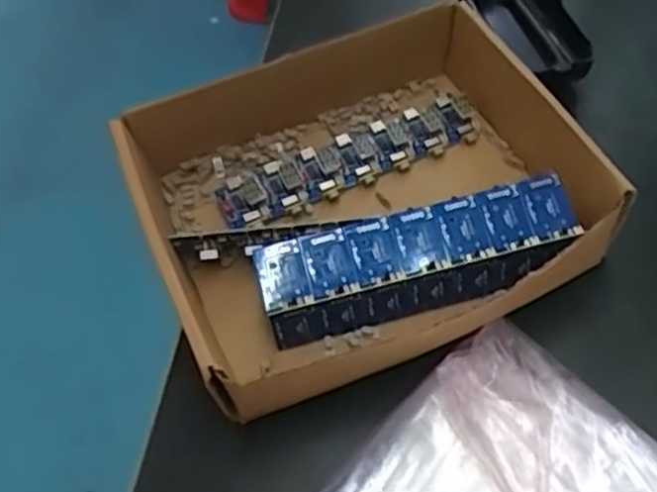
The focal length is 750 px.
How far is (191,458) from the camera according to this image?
0.332 meters

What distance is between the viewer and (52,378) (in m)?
2.272

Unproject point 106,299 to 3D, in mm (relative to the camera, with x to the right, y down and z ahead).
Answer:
(-638, 151, 2199)

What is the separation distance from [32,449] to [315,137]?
218.1 cm

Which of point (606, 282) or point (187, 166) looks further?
point (187, 166)

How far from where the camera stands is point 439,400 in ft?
1.064

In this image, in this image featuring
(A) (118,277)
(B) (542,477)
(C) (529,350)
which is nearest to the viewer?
(B) (542,477)

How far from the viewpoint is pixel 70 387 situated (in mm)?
2285

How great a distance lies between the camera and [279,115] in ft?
1.356

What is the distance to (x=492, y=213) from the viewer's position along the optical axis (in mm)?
346

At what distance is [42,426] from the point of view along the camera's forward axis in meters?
2.316

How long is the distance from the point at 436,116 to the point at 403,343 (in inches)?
5.99

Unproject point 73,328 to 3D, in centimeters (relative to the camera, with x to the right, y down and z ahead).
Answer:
(-73.4, 23.4, 221.6)

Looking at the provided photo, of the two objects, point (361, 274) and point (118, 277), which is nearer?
point (361, 274)

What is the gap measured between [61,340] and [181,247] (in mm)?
1994

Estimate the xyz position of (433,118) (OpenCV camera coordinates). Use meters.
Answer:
(0.059, -0.072, 0.415)

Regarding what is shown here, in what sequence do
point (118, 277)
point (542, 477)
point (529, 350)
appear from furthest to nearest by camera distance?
1. point (118, 277)
2. point (529, 350)
3. point (542, 477)

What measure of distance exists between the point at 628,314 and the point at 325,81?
0.648ft

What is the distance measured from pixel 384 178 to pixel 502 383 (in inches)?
5.17

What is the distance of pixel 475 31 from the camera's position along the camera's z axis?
39.2cm

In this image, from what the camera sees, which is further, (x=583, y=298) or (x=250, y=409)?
(x=583, y=298)

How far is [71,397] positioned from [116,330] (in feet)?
0.860

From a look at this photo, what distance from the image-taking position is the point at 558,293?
354mm
